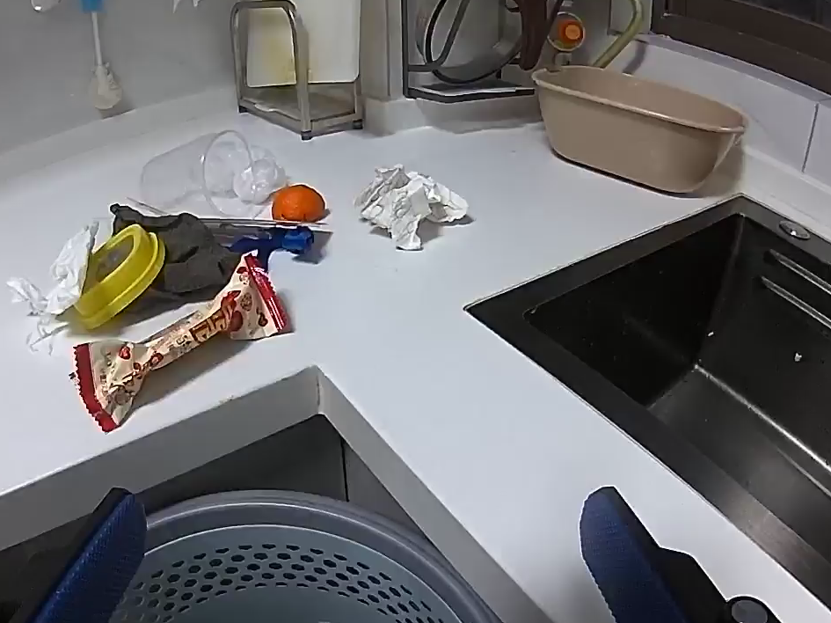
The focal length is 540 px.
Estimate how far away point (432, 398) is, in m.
0.26
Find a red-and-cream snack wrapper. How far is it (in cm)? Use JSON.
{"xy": [185, 342], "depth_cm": 26.6}
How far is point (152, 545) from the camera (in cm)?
28.4
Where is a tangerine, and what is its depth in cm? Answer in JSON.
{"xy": [297, 203], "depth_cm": 40.2}
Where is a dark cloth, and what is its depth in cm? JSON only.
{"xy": [185, 259], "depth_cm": 33.7}
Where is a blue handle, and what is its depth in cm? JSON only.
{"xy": [273, 238], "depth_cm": 36.8}
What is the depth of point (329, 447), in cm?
34.4
